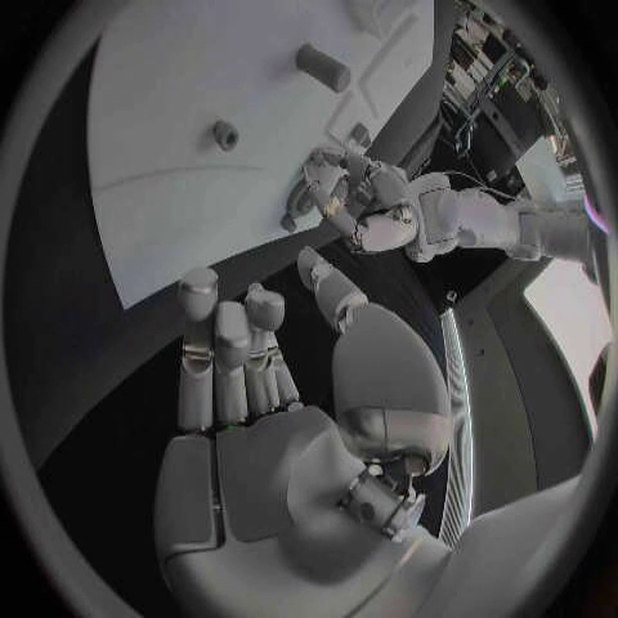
- the small peg at <227, 133> camera range: 7.4 centimeters
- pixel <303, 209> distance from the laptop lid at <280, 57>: not in view
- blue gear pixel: not in the image
